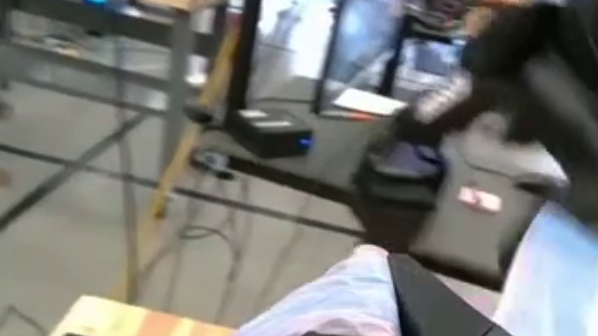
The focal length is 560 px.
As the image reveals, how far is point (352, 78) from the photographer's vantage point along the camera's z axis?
3.593ft

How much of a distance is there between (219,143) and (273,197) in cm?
185.5

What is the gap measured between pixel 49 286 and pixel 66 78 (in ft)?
4.682

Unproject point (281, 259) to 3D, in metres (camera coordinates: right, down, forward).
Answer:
(-0.070, 0.398, 2.433)

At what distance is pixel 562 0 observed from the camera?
0.301 m

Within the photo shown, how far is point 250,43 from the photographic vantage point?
3.467 ft

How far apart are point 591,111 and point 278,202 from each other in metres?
2.634

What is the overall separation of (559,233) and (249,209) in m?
2.579

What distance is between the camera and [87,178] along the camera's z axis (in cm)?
286.7

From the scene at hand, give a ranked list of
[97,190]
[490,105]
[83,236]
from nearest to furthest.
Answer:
1. [490,105]
2. [83,236]
3. [97,190]

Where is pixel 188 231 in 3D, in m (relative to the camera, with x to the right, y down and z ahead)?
(-0.483, 0.284, 2.514)

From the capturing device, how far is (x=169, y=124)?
265.7 centimetres

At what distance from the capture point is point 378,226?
983 millimetres

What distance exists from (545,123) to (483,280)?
2.388 feet

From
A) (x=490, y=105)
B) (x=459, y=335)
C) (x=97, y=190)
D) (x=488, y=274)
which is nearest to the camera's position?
(x=459, y=335)

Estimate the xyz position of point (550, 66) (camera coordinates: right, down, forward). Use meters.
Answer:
(0.148, -0.060, 0.319)

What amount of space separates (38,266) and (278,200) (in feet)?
3.757

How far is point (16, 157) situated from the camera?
2.914 metres

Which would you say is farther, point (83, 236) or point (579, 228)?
point (83, 236)

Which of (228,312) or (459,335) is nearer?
(459,335)

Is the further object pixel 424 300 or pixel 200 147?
pixel 200 147

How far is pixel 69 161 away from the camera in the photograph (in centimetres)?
298.4

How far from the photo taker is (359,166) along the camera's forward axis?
103.2cm
